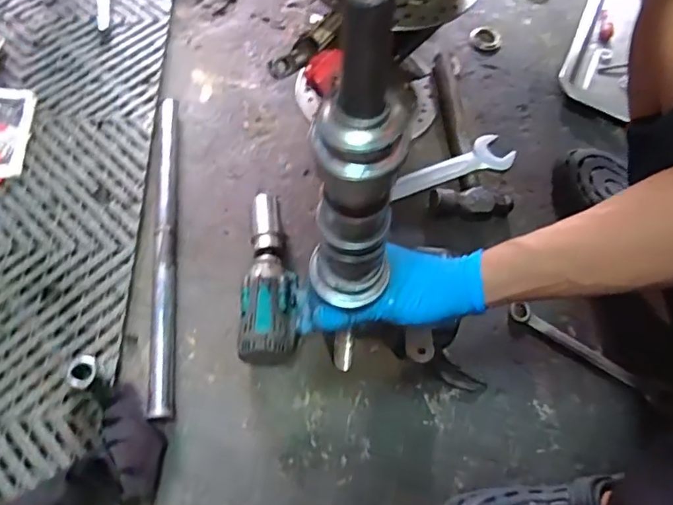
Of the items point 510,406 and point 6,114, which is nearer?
point 510,406

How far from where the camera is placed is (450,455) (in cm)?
59.2

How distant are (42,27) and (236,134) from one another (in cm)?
36.5

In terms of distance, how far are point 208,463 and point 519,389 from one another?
1.193 ft

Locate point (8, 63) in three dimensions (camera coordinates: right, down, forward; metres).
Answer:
(-0.492, -0.283, 0.756)

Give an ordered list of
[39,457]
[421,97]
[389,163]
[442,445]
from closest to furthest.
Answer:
[389,163], [39,457], [442,445], [421,97]

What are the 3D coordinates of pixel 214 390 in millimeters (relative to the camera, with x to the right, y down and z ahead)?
(-139, 157, 592)

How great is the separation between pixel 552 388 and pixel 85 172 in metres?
0.646

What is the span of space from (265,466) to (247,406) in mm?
67

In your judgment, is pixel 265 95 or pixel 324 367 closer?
pixel 324 367

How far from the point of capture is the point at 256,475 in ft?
1.832

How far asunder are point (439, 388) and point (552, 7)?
71.2cm

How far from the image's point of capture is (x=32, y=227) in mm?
641

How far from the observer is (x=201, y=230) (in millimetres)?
677

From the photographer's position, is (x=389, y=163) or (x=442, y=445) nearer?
(x=389, y=163)

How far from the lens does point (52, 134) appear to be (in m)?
0.707

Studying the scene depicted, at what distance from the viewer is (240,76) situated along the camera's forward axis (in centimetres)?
81.7

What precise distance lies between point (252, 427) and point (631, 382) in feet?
1.448

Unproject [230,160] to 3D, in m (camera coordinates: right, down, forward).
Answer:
(-0.150, -0.130, 0.734)

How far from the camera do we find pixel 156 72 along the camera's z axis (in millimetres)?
773

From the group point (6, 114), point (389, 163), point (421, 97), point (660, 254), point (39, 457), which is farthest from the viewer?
point (421, 97)

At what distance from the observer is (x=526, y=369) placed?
63.9 centimetres

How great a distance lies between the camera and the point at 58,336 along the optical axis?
58.9cm
